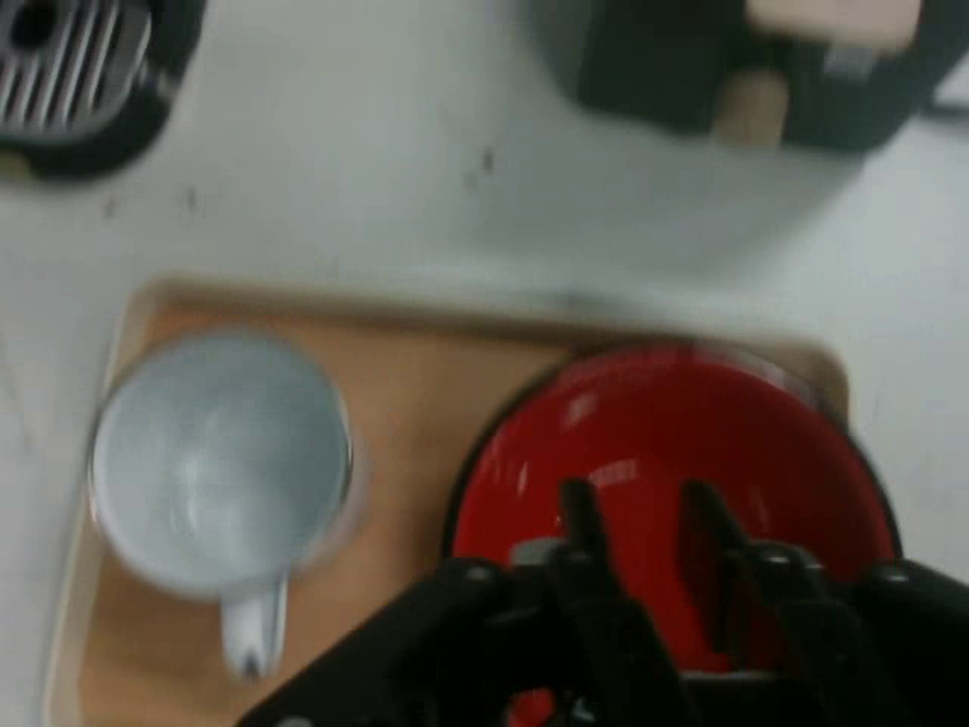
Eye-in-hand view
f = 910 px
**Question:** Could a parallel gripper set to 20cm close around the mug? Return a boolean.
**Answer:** true

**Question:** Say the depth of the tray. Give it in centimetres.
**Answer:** 39.2cm

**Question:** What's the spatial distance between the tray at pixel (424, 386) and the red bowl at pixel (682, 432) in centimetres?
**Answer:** 11.0cm

